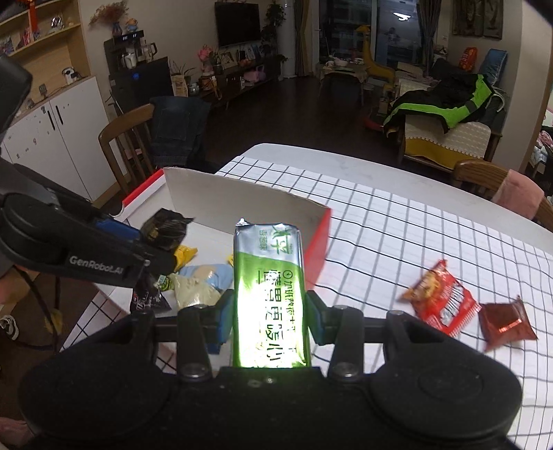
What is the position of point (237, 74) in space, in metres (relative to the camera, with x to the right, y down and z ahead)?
(-0.433, -2.086, 2.845)

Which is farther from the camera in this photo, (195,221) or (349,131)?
(349,131)

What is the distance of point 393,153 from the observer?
1951 millimetres

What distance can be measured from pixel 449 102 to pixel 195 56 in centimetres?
267.0

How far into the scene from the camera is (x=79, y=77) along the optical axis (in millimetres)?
1250

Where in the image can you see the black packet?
(166, 228)

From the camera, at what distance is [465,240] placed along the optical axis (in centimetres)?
37.8

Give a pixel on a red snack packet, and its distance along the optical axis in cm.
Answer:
(442,301), 27.1 cm

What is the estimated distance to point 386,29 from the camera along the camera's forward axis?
2.944m

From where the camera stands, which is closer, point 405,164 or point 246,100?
point 405,164

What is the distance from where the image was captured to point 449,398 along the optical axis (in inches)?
1.51

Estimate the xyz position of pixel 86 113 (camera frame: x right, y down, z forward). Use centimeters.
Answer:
(-129.6, -86.3, 130.6)

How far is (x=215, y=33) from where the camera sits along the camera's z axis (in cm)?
248.8

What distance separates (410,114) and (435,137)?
251 mm

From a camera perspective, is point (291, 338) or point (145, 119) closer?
point (291, 338)

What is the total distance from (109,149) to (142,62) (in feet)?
4.537

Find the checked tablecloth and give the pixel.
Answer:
(397, 222)

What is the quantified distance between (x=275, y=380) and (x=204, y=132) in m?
1.259

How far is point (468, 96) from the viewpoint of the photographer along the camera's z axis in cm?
120.7

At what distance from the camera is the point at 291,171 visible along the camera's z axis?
21.15 inches

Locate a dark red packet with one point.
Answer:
[505, 322]
